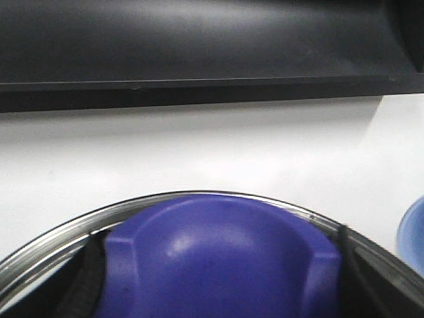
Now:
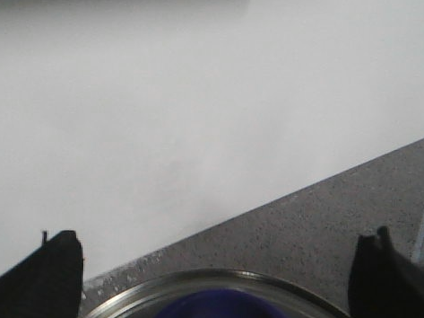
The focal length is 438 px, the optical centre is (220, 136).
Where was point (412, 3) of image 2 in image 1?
out of view
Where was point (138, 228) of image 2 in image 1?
hidden
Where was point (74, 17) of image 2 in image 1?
[242, 133]
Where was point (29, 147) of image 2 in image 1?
hidden
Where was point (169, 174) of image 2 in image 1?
hidden
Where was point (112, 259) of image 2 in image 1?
out of view
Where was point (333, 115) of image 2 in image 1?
out of view
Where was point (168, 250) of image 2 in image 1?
out of view
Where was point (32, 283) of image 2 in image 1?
on the gripper
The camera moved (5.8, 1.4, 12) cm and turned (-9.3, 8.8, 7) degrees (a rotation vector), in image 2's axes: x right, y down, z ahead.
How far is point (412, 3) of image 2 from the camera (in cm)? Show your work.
In image 1: out of view, so can't triangulate
Estimated depth ≈ 54.4 cm
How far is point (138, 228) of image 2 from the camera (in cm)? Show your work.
In image 1: hidden, so can't triangulate
Estimated depth ≈ 45.5 cm
